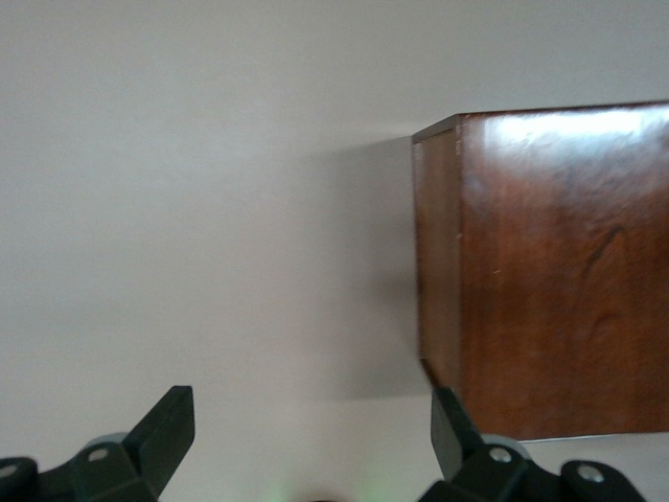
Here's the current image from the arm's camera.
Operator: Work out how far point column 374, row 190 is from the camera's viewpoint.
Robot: about 592 mm
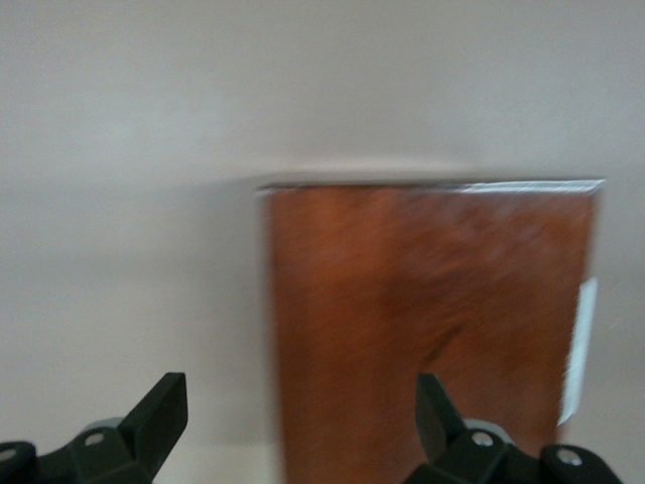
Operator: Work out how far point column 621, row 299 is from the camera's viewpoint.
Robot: about 547 mm
